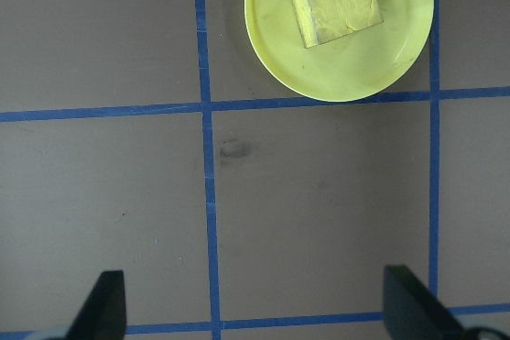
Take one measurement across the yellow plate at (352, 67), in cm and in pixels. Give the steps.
Physical span ≈ 18.6 cm
Opposite edges: (244, 4), (432, 4)
Span in pixels = 432 − 244 = 188 px
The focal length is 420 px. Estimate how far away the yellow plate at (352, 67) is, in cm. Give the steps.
Distance from the camera = focal length × physical span / span in pixels = 420 × 18.6 / 188 = 41.6 cm
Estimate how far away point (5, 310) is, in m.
0.46
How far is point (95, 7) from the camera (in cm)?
42.5
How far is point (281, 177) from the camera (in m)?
0.45
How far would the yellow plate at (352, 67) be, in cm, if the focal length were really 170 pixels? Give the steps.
Distance from the camera = focal length × physical span / span in pixels = 170 × 18.6 / 188 = 16.8 cm
